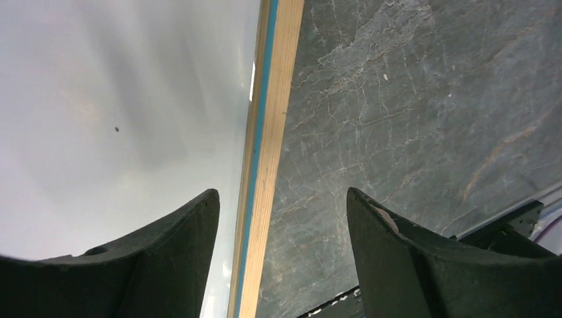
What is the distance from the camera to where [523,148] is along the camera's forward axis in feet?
1.125

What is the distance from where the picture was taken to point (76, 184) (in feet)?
0.506

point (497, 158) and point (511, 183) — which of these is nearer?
point (497, 158)

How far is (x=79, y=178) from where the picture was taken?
15.4cm

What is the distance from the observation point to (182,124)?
16.4cm

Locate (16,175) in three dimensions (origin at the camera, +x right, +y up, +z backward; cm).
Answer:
(-13.4, -0.7, -14.1)

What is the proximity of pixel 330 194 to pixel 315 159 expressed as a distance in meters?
0.039

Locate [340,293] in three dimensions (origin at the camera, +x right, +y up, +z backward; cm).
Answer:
(5.9, -14.2, -30.6)

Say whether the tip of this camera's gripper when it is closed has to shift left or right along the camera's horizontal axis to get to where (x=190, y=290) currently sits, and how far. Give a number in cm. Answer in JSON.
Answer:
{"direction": "left", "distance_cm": 3.2}

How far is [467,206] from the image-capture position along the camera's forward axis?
0.344 metres

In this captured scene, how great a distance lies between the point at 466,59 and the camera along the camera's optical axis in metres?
0.240

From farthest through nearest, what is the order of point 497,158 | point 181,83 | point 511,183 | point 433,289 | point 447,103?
point 511,183 > point 497,158 > point 447,103 > point 181,83 > point 433,289

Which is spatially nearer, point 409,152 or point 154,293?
point 154,293

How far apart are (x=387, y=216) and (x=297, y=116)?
4.26 inches

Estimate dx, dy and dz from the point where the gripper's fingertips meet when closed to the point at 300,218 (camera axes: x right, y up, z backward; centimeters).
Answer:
(1.4, -2.9, -8.6)

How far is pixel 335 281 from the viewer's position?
29.3 cm

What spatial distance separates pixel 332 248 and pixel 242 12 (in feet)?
0.689

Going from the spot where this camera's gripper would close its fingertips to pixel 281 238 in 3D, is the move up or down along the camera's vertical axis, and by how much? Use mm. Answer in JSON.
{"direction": "down", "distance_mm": 46}

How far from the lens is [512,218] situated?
397 millimetres

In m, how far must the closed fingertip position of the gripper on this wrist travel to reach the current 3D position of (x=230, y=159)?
0.052

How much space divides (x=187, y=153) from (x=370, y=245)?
0.386 ft

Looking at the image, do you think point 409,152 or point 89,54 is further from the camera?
point 409,152

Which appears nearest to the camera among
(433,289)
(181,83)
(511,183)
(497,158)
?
(433,289)

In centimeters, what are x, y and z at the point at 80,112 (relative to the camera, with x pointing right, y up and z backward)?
(-10.2, 2.4, -14.1)

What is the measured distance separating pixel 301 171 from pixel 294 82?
6.7 centimetres

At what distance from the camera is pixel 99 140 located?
0.150m

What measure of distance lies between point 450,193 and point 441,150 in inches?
2.72
